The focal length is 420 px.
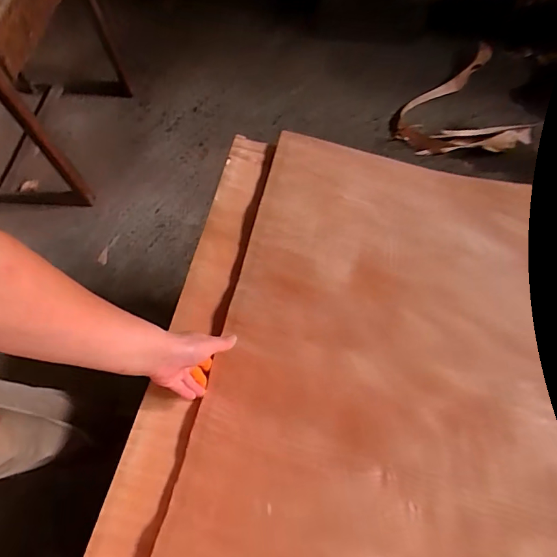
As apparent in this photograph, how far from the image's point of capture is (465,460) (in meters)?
0.533

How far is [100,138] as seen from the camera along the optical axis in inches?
58.44

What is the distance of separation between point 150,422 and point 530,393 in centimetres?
50.5

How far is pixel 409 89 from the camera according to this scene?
158.5 cm

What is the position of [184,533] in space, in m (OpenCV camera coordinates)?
(-0.112, 0.305, 0.507)

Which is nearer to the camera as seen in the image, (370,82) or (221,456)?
(221,456)

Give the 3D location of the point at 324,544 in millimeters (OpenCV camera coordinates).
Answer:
(53, 311, 494)

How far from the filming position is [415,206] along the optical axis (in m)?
0.699

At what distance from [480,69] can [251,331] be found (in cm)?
131.2

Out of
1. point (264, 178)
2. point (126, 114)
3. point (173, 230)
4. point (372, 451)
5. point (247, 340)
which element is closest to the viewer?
point (372, 451)

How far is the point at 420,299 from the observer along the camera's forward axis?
62.3 centimetres

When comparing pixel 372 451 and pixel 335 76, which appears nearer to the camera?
pixel 372 451

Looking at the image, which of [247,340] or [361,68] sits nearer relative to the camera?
[247,340]

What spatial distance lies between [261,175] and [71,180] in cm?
77.8

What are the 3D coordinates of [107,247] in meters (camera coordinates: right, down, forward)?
(-0.520, -0.094, 1.285)

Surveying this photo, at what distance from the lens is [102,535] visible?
50.5 centimetres

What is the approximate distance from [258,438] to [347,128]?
1113 millimetres

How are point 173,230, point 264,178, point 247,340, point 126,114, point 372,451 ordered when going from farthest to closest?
point 126,114
point 173,230
point 264,178
point 247,340
point 372,451

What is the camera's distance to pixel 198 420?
1.844 ft

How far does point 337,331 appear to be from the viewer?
23.77 inches

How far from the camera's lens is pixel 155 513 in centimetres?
52.5

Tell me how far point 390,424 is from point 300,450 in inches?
4.84

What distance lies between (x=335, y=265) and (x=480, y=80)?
1141 mm
